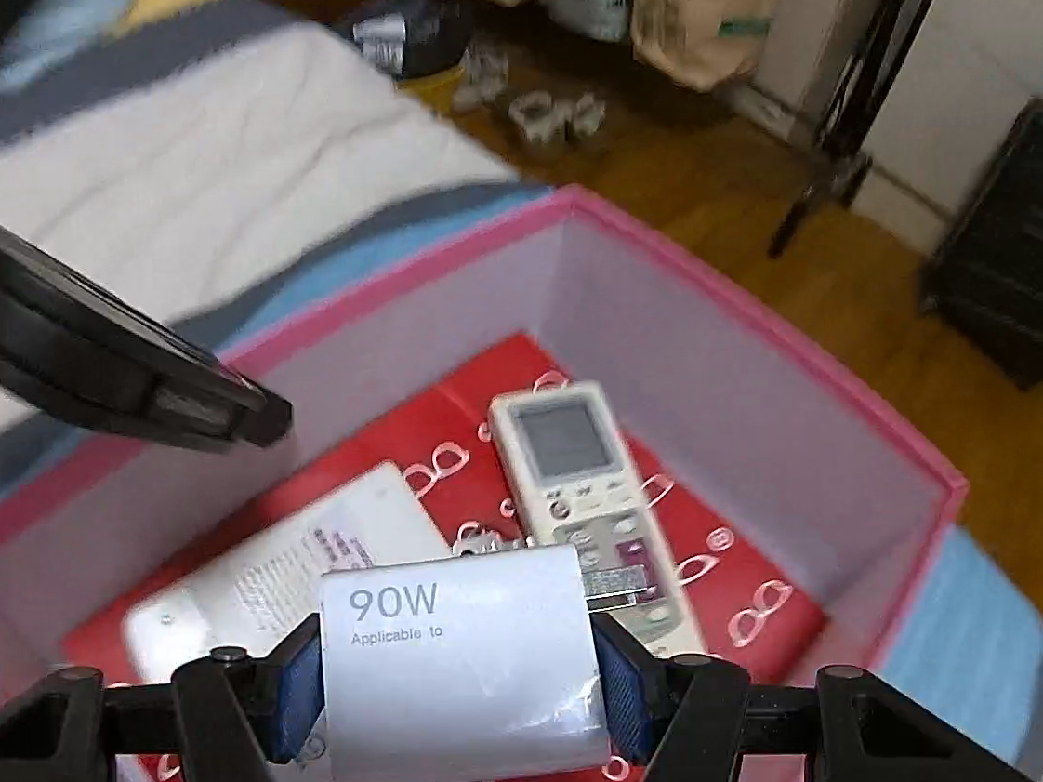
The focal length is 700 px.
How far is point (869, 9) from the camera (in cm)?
110.6
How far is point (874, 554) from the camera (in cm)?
25.4
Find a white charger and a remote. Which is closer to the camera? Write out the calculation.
White charger: pixel (466, 667), depth ≈ 11.8 cm
Remote: pixel (587, 481), depth ≈ 27.7 cm
Depths: 11.8 < 27.7
Answer: white charger
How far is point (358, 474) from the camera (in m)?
0.27
